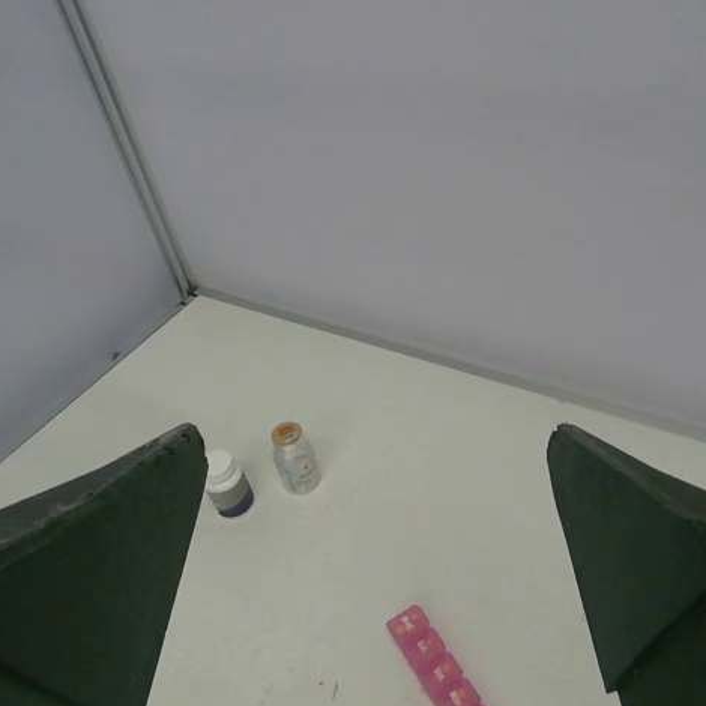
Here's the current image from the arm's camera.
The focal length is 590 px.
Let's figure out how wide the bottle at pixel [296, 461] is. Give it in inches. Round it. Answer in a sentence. A grasp on the bottle at pixel [296, 461] requires a jaw opening of about 2 inches.
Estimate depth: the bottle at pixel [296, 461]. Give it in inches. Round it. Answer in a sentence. The camera depth at the bottle at pixel [296, 461] is 28 inches.
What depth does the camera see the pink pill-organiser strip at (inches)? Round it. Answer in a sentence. Looking through the camera, the pink pill-organiser strip is about 22 inches away.
